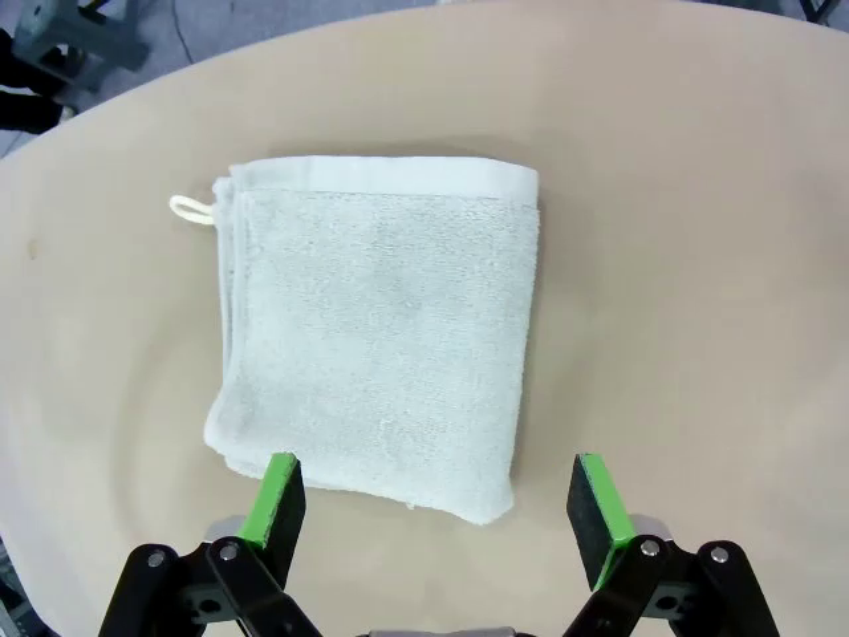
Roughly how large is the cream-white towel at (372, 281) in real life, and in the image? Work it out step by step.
Physical size ~ 17.6 cm
Edge pixels: (362, 491), (378, 157)
Size in pixels = sqrt((378 - 362)**2 + (491 - 157)**2) = 334 px
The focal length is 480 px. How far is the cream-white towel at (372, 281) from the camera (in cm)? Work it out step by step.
Distance = focal length * physical size / size in pixels = 480 * 17.6 / 334 = 25.3 cm
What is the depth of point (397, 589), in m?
0.290
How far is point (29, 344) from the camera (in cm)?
33.8
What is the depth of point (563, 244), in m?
0.233
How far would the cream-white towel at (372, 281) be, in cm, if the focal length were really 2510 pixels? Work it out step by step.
Distance = focal length * physical size / size in pixels = 2510 * 17.6 / 334 = 132.3 cm
